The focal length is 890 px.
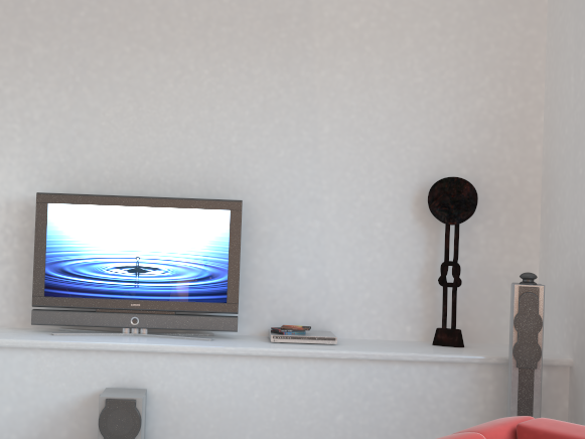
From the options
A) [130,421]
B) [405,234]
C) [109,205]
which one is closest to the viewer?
[130,421]

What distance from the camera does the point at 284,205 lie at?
6.16 metres

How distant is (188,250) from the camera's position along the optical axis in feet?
19.2

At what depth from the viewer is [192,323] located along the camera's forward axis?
5.86 m

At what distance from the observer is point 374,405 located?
559 centimetres

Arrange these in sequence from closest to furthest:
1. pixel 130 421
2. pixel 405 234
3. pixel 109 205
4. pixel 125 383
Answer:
pixel 130 421 → pixel 125 383 → pixel 109 205 → pixel 405 234

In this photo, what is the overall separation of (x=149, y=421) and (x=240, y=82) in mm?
2352

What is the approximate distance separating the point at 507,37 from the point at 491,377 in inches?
92.6

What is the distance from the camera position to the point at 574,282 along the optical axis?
5660 mm

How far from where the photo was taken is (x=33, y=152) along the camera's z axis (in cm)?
603

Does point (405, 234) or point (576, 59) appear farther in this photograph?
point (405, 234)

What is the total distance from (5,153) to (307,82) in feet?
7.00

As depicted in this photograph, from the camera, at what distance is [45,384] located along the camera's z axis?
5.44 metres

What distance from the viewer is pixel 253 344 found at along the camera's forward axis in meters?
5.64

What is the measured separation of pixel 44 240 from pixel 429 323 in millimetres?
2673

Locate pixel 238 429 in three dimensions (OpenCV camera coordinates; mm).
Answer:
(-338, 1299, 5523)

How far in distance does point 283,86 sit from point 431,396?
2.29 m

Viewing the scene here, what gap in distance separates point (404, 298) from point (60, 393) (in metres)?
2.39

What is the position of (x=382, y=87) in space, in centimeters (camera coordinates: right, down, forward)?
(62, -92, 622)

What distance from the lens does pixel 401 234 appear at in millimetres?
6220

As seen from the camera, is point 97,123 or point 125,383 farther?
point 97,123

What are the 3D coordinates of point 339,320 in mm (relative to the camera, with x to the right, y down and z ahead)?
(324, 697, 6182)

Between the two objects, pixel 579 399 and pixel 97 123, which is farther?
pixel 97 123
